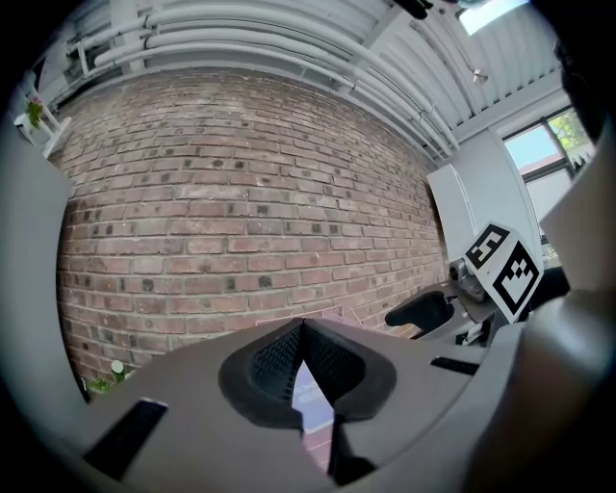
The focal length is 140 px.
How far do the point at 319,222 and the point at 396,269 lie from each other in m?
0.505

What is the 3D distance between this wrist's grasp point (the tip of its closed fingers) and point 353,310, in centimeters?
52.3

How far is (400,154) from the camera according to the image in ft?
3.492

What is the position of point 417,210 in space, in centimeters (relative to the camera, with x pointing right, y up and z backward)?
(84.5, 28.0, -94.9)

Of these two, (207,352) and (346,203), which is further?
(346,203)

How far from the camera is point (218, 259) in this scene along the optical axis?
39.3 cm

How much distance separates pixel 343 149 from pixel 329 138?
0.099m

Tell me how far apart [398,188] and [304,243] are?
84.8 cm

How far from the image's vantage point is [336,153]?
682mm

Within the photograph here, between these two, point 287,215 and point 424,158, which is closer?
point 287,215

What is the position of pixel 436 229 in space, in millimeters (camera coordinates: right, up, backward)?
(1183, 157, -1074)

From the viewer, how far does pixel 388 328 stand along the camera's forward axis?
0.620m

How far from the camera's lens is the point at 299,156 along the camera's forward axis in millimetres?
581

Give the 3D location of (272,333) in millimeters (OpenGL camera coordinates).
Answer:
(-21, -53, -79)

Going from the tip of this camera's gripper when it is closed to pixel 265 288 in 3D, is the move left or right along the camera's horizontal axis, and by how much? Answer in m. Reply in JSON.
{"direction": "left", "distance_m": 0.140}

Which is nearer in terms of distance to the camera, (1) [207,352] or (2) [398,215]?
(1) [207,352]

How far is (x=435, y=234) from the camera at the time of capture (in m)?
1.044

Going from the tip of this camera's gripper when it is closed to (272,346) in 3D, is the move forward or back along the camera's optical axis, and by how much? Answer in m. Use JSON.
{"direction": "back", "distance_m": 0.042}

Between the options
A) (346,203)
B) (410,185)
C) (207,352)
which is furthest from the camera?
(410,185)

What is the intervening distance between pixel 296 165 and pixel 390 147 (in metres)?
0.995

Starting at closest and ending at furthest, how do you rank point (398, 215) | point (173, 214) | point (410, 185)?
1. point (173, 214)
2. point (398, 215)
3. point (410, 185)

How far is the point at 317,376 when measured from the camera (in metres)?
0.083

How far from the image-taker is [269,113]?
56.4cm

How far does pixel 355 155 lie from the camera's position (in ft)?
2.455

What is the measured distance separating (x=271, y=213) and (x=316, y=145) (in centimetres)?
44.4

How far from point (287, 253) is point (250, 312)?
220 millimetres

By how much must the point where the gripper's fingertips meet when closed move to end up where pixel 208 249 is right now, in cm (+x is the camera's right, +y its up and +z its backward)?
(-30.4, 4.4, -27.6)
